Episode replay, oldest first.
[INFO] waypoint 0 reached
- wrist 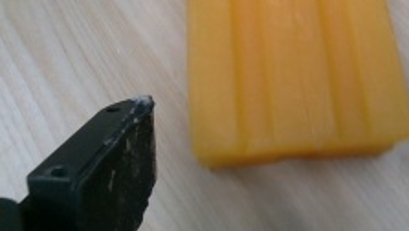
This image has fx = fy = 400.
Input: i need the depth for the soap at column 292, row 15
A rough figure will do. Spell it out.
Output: five inches
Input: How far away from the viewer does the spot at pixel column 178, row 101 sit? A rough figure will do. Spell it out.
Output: six inches
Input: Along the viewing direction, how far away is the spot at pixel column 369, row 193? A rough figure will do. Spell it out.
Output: six inches
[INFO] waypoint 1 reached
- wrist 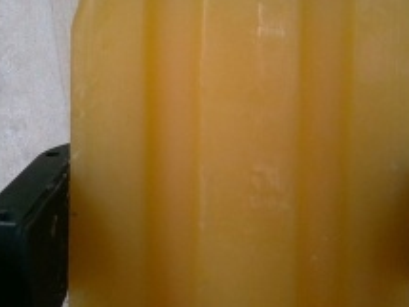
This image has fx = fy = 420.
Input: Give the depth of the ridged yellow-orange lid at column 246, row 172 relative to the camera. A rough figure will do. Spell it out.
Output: three inches
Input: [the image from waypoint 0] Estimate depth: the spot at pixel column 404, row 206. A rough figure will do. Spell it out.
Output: six inches
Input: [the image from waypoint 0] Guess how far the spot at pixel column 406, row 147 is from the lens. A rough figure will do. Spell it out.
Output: six inches
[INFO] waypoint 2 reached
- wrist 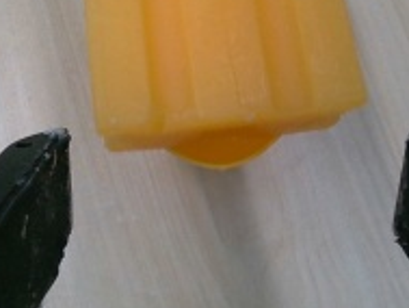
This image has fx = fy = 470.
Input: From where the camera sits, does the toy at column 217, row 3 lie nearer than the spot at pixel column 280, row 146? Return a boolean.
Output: true
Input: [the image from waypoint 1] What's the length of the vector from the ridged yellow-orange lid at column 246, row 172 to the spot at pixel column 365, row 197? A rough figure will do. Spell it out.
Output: one inch
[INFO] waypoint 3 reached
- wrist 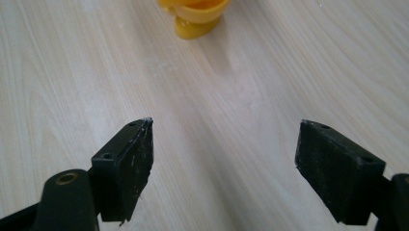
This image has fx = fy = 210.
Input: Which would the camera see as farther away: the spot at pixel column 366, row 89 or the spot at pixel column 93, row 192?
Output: the spot at pixel column 366, row 89
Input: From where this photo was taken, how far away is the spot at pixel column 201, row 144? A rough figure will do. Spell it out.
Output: seven inches
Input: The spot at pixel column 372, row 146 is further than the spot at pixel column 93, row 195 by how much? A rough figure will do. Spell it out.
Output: five inches
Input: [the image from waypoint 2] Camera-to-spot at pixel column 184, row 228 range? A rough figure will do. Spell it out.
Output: eight inches
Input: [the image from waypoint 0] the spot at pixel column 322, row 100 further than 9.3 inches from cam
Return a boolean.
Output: false
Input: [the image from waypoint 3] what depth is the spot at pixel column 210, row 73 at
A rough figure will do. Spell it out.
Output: eight inches
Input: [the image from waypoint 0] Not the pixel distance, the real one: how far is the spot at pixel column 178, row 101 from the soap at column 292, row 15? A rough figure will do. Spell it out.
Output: two inches
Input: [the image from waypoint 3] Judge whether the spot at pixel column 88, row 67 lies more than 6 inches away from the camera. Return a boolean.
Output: true
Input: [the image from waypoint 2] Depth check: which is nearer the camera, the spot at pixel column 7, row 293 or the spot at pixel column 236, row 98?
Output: the spot at pixel column 7, row 293
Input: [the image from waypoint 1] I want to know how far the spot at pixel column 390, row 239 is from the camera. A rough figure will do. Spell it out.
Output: three inches
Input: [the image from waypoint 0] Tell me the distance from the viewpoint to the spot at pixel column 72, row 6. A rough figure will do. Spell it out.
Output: seven inches
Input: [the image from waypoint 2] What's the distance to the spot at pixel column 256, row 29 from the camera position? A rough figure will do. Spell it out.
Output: five inches
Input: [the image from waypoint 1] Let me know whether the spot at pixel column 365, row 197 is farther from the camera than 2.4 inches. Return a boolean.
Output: true
